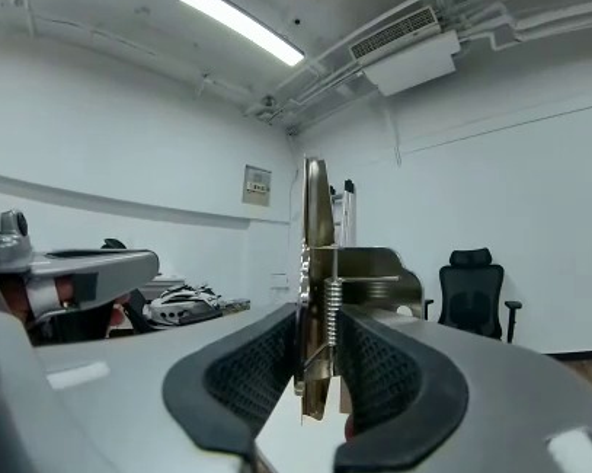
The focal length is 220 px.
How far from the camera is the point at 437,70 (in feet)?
12.034

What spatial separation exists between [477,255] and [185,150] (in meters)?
7.497

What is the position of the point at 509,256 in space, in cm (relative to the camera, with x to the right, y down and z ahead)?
(413.8, 54.5, 327.3)

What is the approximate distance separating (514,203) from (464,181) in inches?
45.28

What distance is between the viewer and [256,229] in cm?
740.6

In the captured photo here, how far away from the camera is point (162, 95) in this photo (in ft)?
16.658

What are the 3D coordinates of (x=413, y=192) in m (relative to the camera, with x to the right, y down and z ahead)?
(2.869, -1.015, 4.874)

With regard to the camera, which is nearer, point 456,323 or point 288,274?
point 456,323

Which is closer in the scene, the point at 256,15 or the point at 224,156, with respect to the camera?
the point at 256,15

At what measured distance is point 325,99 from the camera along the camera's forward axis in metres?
6.625

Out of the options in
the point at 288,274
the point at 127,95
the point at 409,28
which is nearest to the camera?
the point at 409,28

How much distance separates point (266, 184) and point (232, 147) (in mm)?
1720

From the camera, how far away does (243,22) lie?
293.9 cm

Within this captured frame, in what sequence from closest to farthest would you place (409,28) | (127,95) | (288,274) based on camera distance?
(409,28) → (127,95) → (288,274)

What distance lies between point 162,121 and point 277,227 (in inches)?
195.93

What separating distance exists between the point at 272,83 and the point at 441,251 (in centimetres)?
678.6

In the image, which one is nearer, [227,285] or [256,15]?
[256,15]

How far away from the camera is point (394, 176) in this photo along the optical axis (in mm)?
5280

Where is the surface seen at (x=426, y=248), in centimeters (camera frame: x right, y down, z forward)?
(297.3, 33.1, 459.4)

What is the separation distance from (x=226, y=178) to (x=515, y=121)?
7.711 meters

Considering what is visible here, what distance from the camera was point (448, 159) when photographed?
421.8cm

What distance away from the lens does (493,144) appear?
11.253 ft

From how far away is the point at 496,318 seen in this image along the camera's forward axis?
9.133 ft
